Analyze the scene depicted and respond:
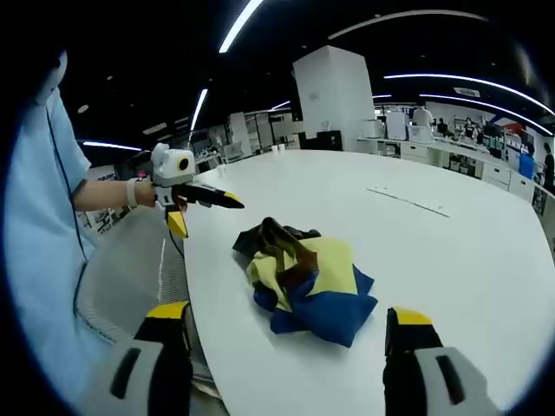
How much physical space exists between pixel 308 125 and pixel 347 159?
2600 mm

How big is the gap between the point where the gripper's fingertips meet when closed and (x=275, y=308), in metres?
0.099

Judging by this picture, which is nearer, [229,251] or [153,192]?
[153,192]

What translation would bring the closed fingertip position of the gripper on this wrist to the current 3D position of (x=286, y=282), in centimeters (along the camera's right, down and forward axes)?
(-1.1, 1.3, 7.2)

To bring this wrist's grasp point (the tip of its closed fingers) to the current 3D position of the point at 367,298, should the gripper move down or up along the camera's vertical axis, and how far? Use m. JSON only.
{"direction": "down", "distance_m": 0.035}

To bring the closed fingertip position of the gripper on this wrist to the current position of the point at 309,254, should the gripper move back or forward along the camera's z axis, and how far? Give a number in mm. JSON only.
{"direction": "forward", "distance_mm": 66}

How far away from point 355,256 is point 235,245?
0.790ft

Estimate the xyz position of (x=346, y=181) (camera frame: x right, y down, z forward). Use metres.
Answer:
(0.229, -0.155, 0.662)

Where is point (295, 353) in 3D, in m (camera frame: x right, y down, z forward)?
(0.011, 0.156, 0.177)

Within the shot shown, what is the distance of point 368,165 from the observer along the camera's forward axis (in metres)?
0.850

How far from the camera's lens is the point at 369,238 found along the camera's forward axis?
1.123 feet

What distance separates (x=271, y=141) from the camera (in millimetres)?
5667

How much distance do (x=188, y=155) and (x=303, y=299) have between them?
305 mm

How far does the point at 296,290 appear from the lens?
0.596ft

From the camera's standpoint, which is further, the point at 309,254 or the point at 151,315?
the point at 309,254

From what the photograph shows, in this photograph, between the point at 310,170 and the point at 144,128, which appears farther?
the point at 144,128

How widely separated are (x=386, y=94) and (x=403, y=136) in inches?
154.38

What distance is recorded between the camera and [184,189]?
0.319 m

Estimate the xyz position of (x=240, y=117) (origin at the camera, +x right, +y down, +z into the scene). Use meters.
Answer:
(-1.493, -3.417, 5.136)

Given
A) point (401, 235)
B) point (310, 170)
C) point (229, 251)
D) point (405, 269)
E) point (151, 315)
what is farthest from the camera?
point (310, 170)

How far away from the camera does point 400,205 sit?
0.437 meters

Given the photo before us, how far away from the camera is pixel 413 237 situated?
1.026 feet

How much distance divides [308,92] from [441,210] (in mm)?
3469

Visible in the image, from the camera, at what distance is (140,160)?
4.584 meters

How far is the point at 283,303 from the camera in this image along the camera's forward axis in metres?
0.201

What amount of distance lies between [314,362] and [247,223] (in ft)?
1.296

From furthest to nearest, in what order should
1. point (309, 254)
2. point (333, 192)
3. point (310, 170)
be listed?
point (310, 170) → point (333, 192) → point (309, 254)
